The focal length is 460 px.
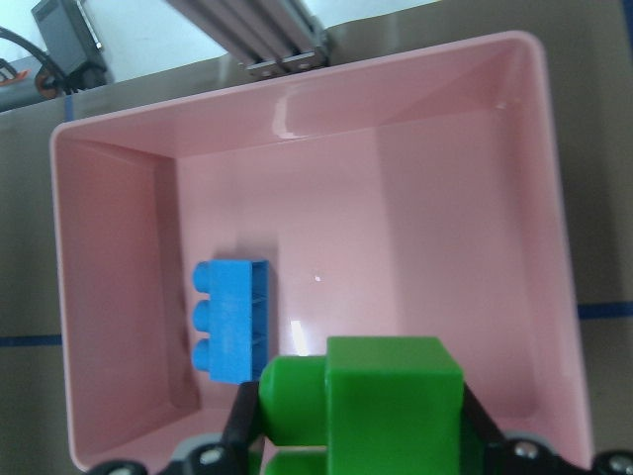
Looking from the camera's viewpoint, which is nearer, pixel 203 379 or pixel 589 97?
pixel 589 97

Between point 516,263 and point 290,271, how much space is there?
0.17 metres

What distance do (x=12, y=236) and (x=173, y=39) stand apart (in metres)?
0.27

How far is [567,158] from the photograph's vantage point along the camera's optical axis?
32.0 cm

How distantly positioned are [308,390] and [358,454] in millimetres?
22

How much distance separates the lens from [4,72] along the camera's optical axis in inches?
21.10

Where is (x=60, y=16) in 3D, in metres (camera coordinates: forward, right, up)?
(0.513, -0.289, 0.248)

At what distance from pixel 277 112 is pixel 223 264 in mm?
126

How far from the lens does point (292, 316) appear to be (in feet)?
1.24

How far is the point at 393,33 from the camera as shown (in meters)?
0.36

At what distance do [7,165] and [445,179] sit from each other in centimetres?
44.2

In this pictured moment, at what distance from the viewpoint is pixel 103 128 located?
329 millimetres

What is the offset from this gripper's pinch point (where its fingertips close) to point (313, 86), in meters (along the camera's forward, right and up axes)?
(0.116, -0.015, 0.148)

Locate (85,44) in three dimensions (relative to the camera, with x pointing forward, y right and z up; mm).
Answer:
(511, -260, 216)

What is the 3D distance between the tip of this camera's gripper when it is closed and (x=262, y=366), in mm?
219

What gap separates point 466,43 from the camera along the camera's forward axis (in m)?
0.24

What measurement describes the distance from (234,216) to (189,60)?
0.20 m

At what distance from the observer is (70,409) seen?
1.040 ft

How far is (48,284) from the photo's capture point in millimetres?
459

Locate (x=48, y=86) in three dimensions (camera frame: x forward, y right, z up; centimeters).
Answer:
(51.9, -30.5, 17.1)

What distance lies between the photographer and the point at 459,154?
0.34m

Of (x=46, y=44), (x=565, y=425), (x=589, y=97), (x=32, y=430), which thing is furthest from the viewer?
(x=46, y=44)

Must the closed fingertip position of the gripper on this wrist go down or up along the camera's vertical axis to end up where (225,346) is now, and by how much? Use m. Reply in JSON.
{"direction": "down", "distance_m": 0.028}

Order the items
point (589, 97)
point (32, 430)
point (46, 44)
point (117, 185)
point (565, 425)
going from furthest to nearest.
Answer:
point (46, 44), point (32, 430), point (117, 185), point (589, 97), point (565, 425)

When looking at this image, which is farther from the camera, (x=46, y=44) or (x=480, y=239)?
(x=46, y=44)

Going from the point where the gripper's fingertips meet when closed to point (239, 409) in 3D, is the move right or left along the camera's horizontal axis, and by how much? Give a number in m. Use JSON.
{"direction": "left", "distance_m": 0.034}

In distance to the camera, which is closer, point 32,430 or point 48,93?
point 32,430
